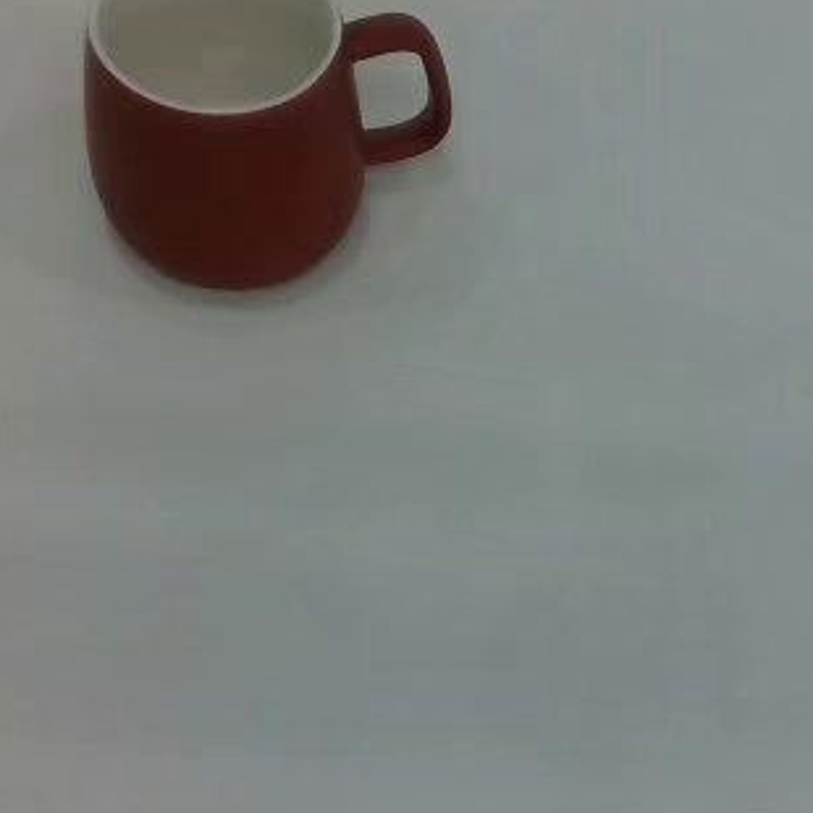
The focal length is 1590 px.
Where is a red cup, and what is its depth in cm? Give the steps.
Location: (232, 145)
Opposite edges: (113, 221), (332, 3)
Apparent span = √((332 − 113)² + (221 − 3)²) = 309 px
Real span ≈ 10.3 cm
Distance = focal length × real span ÷ apparent span = 1590 × 10.3 ÷ 309 = 53.0 cm
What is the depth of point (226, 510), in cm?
52.0
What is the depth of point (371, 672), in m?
0.498
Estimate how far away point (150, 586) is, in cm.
50.4
